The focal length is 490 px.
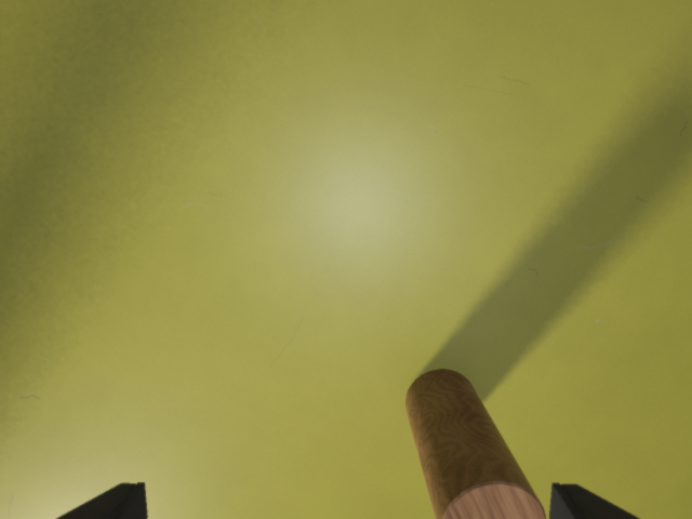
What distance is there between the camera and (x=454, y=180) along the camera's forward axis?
0.21 m

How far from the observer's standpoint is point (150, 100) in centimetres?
20.5

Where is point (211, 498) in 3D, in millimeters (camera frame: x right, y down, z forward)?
(-68, 121, 247)

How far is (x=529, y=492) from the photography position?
0.15 metres

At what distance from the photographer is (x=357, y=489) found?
248 mm

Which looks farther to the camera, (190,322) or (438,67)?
(190,322)

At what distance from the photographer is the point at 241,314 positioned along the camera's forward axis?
0.743 feet

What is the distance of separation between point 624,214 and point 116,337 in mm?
239

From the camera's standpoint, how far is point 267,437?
0.24 metres

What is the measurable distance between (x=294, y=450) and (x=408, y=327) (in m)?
0.08

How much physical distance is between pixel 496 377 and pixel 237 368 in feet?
0.41

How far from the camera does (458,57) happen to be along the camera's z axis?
204 mm

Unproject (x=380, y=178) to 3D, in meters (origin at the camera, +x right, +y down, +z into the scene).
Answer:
(0.015, -0.035, 0.214)

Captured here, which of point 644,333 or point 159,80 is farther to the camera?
point 644,333

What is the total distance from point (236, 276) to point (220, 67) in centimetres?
8.9

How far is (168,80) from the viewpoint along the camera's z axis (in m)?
0.20

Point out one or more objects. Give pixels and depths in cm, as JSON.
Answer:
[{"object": "cylinder", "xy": [465, 453], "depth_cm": 17.0}]
